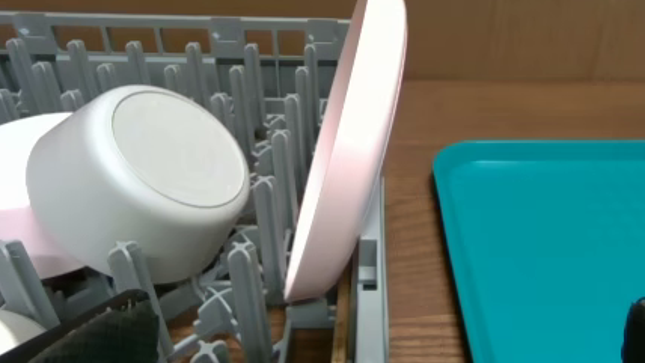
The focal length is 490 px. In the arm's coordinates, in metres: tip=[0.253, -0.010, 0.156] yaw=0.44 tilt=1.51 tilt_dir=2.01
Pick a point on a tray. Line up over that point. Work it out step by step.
Tray: at (594, 225)
Spot straight below the gripper: below the image
Gap right in the image ≈ 0.166 m
Gap up in the image ≈ 0.235 m
Image right, in the arm's axes = (cos(yaw), sin(yaw)) = (cos(0.44), sin(0.44)) = (0.905, 0.426)
Image up, in the arm's axes = (-sin(yaw), cos(yaw)) = (-0.426, 0.905)
Move = gap right × image right + gap up × image up = 0.166 × (0.905, 0.426) + 0.235 × (-0.426, 0.905) = (0.050, 0.283) m
New position = tip + move = (0.253, -0.010) + (0.050, 0.283) = (0.303, 0.273) m
Length of the move = √(0.050² + 0.283²) = 0.287 m
Lined up already (within 0.02 m)? 0.287 ≥ 0.02, so no
